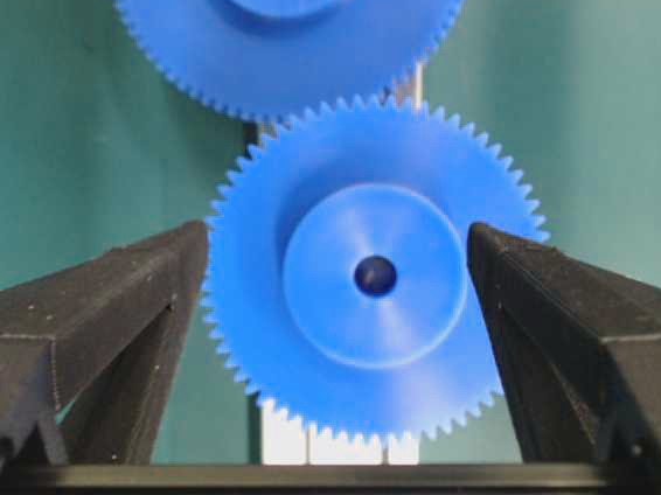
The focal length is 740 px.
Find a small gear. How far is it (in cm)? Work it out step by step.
Position in the image: (375, 272)
Edges: (319, 427), (413, 108)
Size in the image = √((413 - 319)² + (427 - 108)²) = 333 px
True size ≈ 9.7 cm
Distance from the camera = focal length · true size / size in the image = 740 · 9.7 / 333 = 21.6 cm
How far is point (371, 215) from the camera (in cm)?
20.8
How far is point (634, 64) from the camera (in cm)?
28.1
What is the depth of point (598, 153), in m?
0.28
